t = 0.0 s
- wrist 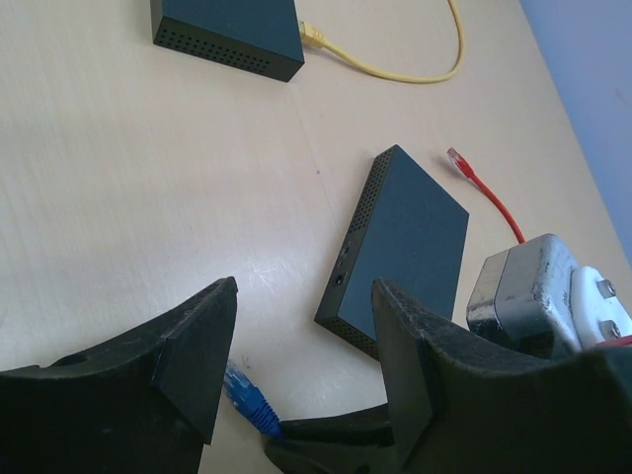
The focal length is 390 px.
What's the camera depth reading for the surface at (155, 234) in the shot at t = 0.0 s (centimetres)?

20.7

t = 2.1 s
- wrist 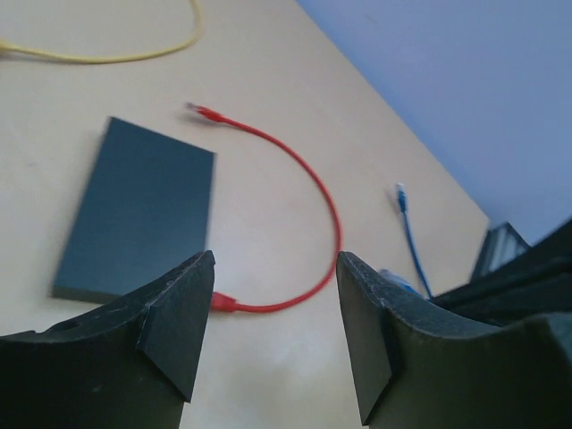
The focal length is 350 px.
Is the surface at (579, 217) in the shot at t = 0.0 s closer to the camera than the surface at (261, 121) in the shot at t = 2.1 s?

no

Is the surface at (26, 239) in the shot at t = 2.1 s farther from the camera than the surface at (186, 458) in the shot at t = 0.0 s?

yes

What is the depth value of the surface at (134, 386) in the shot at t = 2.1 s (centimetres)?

7.4

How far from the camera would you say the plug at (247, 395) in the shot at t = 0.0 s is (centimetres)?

19.9

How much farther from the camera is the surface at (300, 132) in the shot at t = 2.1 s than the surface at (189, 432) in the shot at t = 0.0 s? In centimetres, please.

38.9

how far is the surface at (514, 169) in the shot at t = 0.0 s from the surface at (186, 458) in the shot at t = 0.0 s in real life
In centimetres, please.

50.4

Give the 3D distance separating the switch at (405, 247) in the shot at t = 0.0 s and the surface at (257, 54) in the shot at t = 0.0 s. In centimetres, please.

17.0

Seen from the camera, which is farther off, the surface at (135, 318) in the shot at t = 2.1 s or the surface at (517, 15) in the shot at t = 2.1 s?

surface at (517, 15) in the shot at t = 2.1 s

